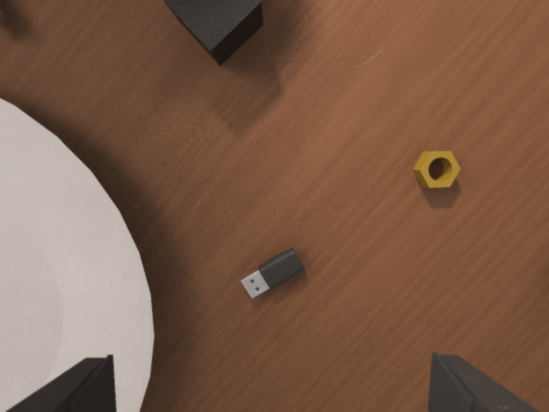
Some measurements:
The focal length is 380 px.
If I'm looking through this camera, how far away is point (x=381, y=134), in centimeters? ~20.7 cm
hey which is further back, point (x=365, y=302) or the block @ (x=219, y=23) Point (x=365, y=302)
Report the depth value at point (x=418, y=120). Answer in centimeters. ~20.6 cm
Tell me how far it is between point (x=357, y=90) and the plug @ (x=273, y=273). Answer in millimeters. ~109 mm
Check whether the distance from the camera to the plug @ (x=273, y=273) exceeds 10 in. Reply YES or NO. NO
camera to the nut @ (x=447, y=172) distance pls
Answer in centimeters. ~20.5 cm
